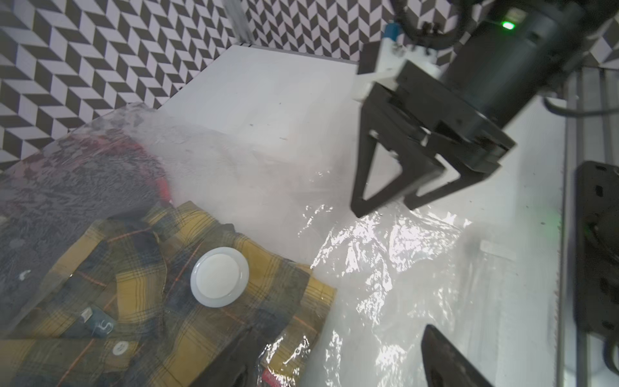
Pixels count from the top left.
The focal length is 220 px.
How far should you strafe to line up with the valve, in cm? left 10.5 cm
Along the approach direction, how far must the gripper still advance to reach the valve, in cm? approximately 10.6 cm
